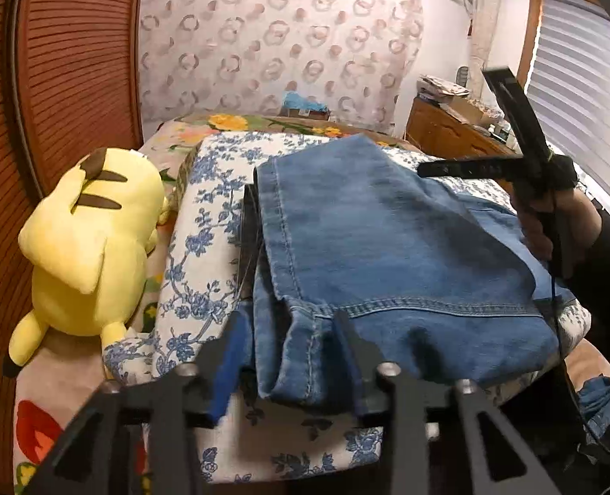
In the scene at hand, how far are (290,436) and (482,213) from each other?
425 millimetres

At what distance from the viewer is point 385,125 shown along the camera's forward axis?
215.2cm

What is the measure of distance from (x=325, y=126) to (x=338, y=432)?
1.517 meters

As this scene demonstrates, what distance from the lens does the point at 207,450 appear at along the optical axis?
0.113 meters

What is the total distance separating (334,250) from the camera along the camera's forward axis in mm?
169

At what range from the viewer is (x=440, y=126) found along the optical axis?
70.40 inches

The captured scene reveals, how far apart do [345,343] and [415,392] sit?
0.034 m

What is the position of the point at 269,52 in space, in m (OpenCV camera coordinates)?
(-0.246, -1.477, 1.604)

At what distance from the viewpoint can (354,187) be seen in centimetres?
20.9

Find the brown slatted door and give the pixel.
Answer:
(55,73)

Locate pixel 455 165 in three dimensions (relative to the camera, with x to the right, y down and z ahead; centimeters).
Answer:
(14.6, -7.8, 21.8)

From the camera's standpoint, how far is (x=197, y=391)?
0.219 ft

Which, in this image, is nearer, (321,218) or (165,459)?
(165,459)

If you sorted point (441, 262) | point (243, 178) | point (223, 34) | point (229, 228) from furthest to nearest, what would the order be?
point (223, 34) > point (243, 178) > point (229, 228) > point (441, 262)

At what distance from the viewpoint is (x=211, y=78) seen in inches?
64.55

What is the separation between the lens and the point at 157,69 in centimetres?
146.0

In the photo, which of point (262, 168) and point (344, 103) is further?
point (344, 103)

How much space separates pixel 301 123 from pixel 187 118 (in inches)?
24.73
